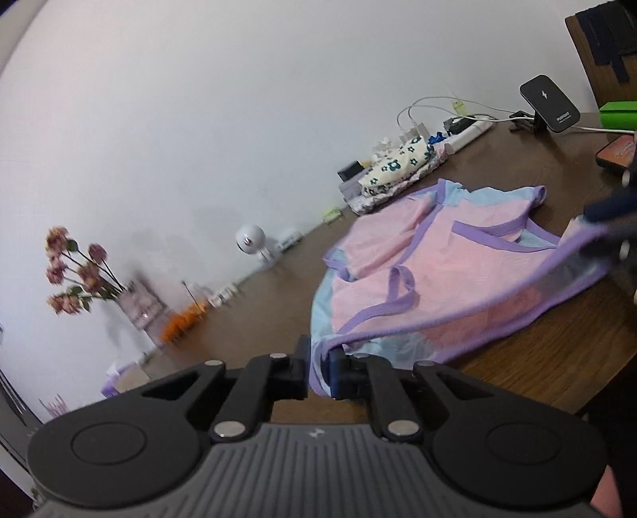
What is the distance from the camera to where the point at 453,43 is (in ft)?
1.902

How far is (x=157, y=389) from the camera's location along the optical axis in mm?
78

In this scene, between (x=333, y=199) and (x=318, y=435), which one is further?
(x=333, y=199)

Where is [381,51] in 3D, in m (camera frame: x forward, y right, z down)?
(0.622, 0.174, -0.591)

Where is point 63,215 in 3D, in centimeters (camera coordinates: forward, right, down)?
(79.4, -94.5, -21.2)

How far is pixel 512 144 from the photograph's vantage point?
381 millimetres

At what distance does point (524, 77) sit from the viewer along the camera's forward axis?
57.7 cm

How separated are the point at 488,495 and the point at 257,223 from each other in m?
0.825

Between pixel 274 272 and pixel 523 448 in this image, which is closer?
pixel 523 448

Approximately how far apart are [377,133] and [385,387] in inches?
30.30

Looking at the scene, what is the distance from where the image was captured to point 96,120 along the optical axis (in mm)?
704

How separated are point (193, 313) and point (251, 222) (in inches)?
12.04

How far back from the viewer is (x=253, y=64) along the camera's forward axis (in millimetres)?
662

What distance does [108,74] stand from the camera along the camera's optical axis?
654 millimetres

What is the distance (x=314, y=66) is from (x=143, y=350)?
1.085 metres

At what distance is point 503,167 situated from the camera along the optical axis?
0.342m

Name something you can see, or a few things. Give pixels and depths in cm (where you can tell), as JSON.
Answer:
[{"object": "wooden table", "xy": [557, 358]}, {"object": "white power strip", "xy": [466, 133], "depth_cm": 53.2}]

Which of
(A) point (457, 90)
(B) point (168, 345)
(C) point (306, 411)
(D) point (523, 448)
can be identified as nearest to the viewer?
(D) point (523, 448)
